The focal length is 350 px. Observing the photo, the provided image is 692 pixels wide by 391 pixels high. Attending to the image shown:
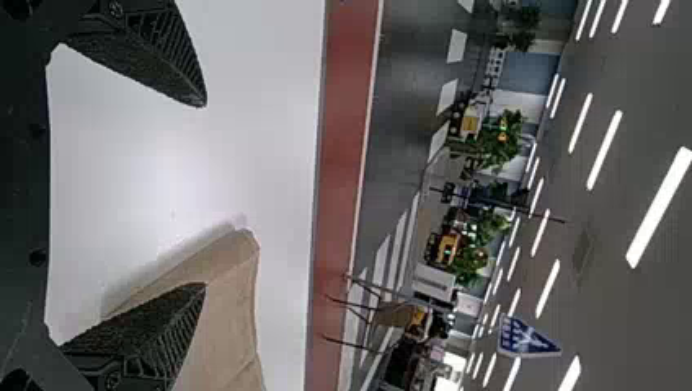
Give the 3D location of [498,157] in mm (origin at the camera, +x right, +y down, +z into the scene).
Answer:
(3883, -942, 8981)

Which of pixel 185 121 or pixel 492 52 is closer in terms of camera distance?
pixel 185 121

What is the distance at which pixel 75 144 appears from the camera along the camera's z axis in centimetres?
26.3

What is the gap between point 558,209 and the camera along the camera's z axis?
25.058 ft

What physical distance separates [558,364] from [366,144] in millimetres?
4460

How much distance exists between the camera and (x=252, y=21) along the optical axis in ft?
1.26

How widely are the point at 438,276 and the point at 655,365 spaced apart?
5.12 metres

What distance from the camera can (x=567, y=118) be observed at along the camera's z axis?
927.1 cm

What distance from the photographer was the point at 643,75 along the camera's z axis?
4854mm

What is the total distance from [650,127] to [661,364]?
2.77 metres

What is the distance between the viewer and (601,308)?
4232 millimetres

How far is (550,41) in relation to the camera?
13.24 m

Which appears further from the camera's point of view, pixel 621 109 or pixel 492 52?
pixel 492 52

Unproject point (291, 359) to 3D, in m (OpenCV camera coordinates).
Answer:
(-0.113, 0.341, 0.725)

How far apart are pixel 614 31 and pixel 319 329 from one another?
8048 mm

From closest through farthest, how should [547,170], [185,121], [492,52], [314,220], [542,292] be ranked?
1. [185,121]
2. [314,220]
3. [542,292]
4. [547,170]
5. [492,52]

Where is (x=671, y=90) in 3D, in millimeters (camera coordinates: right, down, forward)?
(3647, -1165, 3926)

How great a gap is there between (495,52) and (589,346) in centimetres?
1300.6

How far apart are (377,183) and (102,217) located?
12.779 ft

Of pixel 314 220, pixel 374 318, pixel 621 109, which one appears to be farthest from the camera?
pixel 621 109

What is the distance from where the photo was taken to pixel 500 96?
584.67 inches

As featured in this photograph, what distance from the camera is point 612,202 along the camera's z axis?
15.579ft

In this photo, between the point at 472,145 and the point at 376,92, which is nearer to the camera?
the point at 376,92
